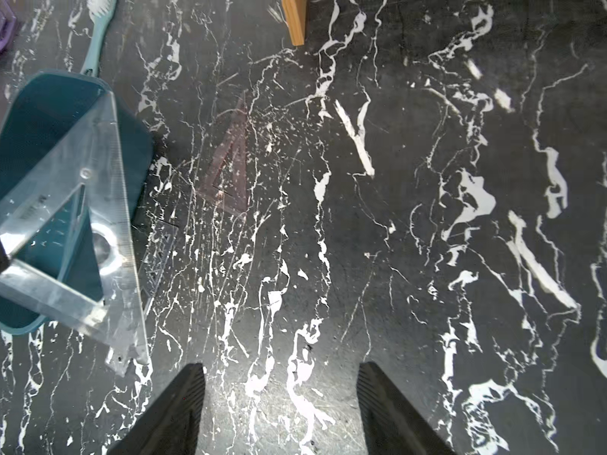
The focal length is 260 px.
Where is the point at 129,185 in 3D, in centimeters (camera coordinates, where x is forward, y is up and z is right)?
(26.8, 4.3, -19.4)

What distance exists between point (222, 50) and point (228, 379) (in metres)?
0.340

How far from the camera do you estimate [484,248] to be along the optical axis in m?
0.218

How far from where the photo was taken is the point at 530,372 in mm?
200

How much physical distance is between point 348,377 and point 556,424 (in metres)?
0.142

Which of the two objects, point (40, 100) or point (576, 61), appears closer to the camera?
point (576, 61)

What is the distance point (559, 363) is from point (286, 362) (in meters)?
0.203

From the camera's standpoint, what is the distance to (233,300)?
250mm

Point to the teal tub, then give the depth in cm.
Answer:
[34, 118], 29.7 cm

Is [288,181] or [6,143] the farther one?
[6,143]

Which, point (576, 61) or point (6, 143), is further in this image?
point (6, 143)

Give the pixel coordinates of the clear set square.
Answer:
(101, 189)

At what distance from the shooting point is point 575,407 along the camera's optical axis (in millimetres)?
193

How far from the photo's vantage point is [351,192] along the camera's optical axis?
24.5 centimetres

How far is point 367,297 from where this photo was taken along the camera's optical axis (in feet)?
0.748

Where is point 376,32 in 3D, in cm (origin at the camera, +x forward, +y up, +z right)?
(26.4, 18.1, 7.2)

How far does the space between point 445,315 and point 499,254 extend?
61 millimetres

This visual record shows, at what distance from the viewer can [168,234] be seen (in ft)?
0.900

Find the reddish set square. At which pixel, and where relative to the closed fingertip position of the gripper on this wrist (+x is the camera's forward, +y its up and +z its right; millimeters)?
[230,169], offset (179, 111, -78)

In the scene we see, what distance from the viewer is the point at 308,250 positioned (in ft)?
0.799
